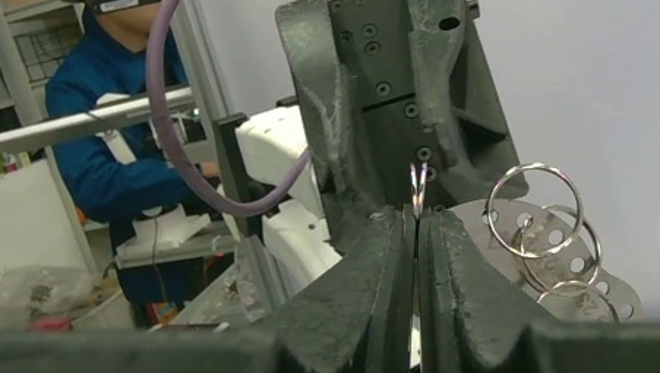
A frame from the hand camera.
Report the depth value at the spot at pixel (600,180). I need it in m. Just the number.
0.674
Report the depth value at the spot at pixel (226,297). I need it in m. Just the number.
1.155
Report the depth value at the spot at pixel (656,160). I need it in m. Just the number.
0.646
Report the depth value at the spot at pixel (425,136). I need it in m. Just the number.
0.238
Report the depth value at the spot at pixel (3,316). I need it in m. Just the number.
2.574
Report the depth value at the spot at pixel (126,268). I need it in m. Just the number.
1.571
